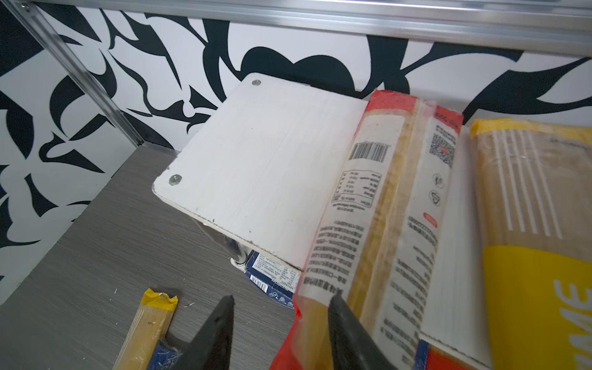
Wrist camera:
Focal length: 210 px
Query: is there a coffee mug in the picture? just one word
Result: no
Query: how much to move the arm left or right and up or down so it lines up with the red-ended bag at (377, 198)
[centimeters]
Result: right by 6.9 and up by 1.5
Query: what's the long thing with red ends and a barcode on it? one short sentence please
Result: it's a clear plastic food package with printed labels and red ends.
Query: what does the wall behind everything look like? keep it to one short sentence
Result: it's white with a bold black abstract pattern.
Query: Estimate the distance from the camera to the red-ended bag at (377, 198). [centimeters] Number only.
Result: 14.6
